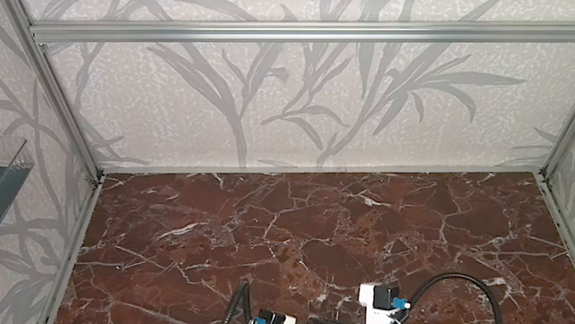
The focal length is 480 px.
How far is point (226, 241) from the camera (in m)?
1.104
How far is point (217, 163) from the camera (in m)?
1.271
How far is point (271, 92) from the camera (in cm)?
110.6
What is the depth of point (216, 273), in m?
1.049
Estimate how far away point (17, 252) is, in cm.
96.6
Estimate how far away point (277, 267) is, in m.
1.053
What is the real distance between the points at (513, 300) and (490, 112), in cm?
45.1
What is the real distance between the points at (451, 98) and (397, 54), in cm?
18.8
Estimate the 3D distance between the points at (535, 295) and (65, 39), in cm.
111.1
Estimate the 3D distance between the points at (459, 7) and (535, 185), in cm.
51.6
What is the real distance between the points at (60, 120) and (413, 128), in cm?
84.1
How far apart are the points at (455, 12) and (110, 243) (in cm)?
89.5
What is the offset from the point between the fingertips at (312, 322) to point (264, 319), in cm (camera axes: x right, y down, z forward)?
-6.7, -2.0, -7.0
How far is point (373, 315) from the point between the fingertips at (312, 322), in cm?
11.2
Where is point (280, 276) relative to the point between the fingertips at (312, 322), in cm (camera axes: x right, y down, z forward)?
-6.2, -2.8, 31.7
